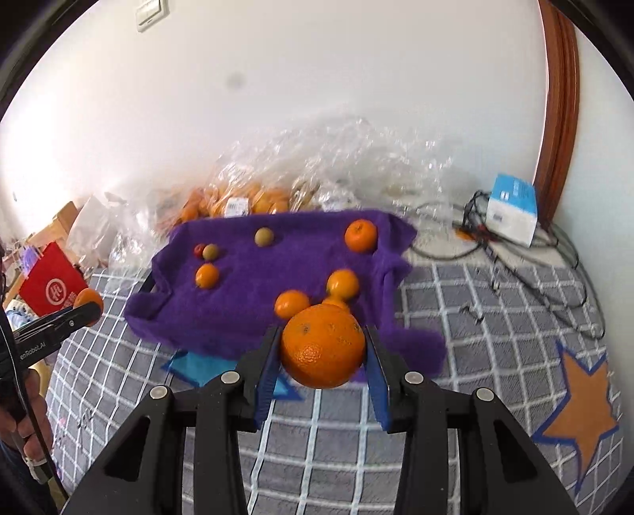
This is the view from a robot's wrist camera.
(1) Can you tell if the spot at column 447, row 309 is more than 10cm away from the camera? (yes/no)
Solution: yes
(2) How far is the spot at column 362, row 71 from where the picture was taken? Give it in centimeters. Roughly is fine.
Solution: Its depth is about 31cm.
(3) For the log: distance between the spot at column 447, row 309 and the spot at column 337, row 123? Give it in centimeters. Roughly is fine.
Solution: roughly 34cm
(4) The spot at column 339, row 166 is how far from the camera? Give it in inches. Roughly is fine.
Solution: The depth is 15in.
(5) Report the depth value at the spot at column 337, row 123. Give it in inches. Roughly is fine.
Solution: Roughly 14in.
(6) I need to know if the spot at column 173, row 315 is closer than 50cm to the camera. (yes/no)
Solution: yes
